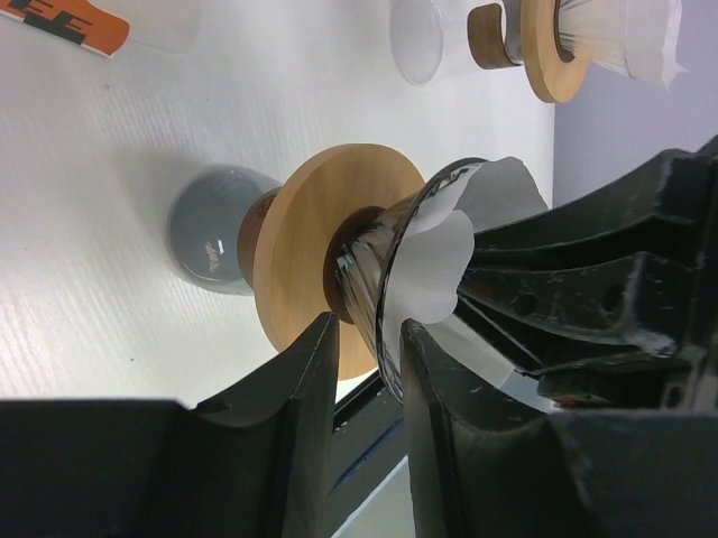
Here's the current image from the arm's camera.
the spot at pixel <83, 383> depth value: 10 in
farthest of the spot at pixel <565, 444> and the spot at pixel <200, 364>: The spot at pixel <200, 364>
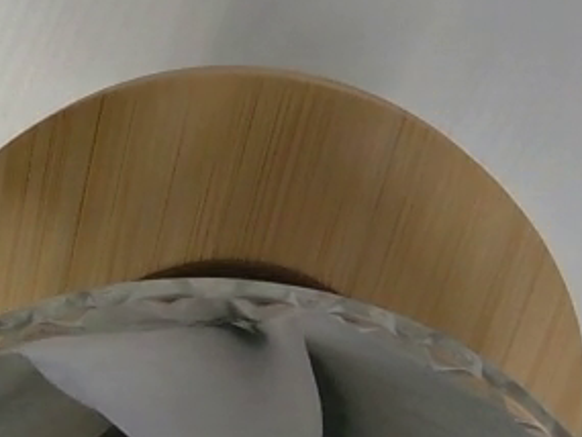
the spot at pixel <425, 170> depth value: 5 in
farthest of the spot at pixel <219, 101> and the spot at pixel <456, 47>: The spot at pixel <456, 47>
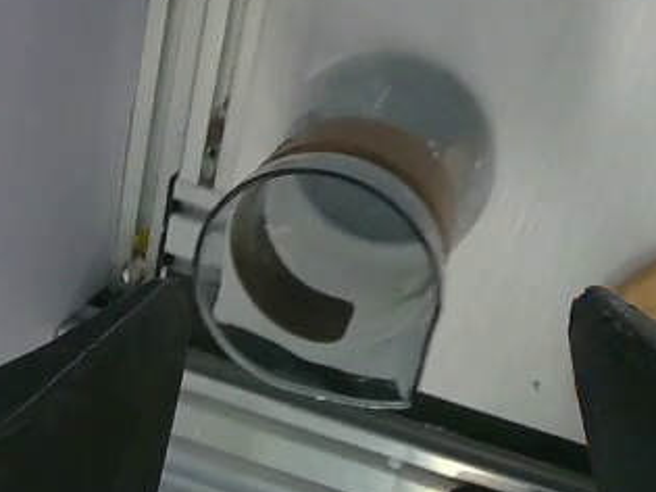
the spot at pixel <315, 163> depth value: 9 in
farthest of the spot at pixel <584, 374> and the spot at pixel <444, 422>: The spot at pixel <444, 422>
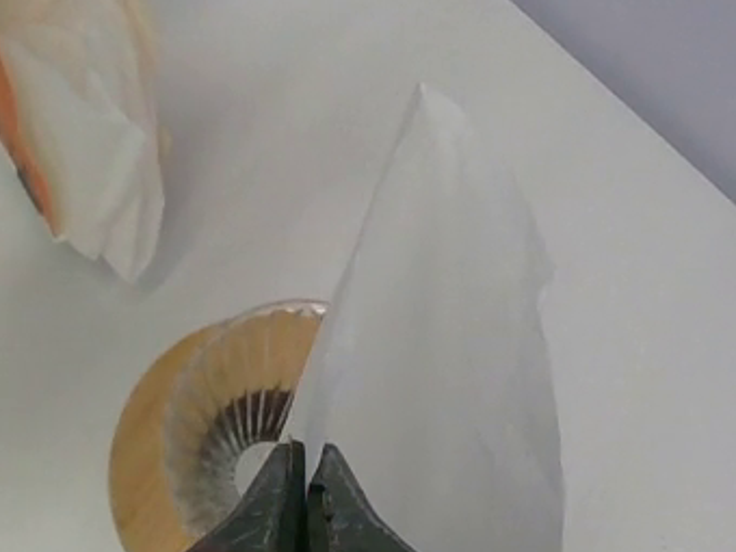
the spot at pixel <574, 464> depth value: 20 in
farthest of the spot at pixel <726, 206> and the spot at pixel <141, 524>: The spot at pixel <726, 206>
